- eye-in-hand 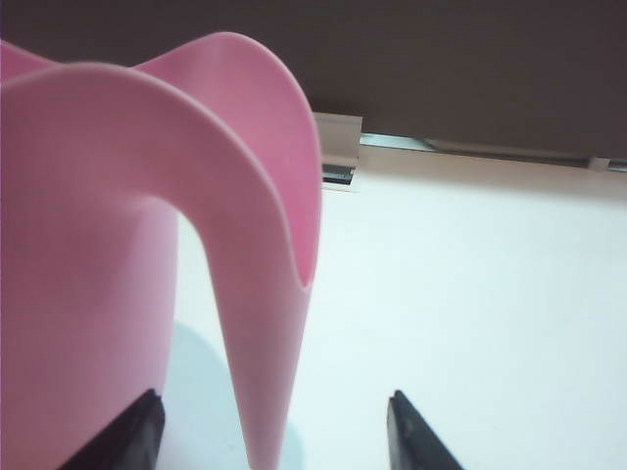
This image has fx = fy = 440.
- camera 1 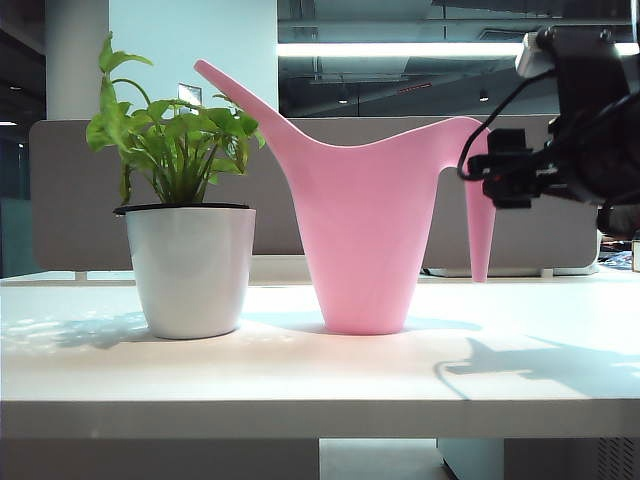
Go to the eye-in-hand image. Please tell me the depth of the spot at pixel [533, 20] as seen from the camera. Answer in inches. 20.7
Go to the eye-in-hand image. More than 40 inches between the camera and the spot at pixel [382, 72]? No.
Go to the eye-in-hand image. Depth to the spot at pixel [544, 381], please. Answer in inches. 11.7
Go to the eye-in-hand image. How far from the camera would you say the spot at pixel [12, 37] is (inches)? 25.4
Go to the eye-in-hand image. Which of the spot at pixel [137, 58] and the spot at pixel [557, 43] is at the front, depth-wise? spot at pixel [557, 43]
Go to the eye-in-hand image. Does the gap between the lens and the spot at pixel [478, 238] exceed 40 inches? No.
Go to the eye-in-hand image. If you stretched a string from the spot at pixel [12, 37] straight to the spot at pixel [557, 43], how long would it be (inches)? 29.2
